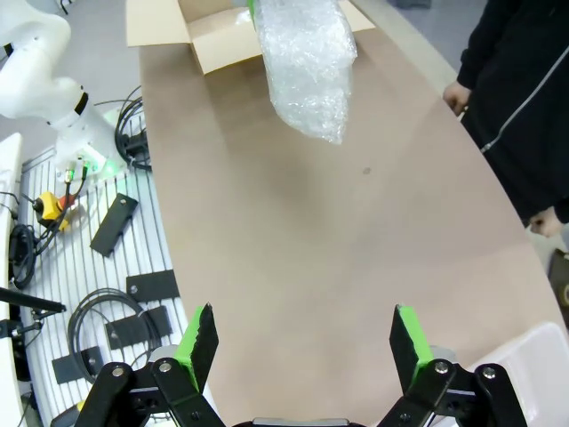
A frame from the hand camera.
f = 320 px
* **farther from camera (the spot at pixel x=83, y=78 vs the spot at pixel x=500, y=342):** the spot at pixel x=83, y=78
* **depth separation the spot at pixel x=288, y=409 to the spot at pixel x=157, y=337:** 17.1 centimeters
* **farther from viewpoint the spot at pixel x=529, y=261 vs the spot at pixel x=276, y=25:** the spot at pixel x=529, y=261
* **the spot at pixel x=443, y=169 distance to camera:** 52.8 centimeters
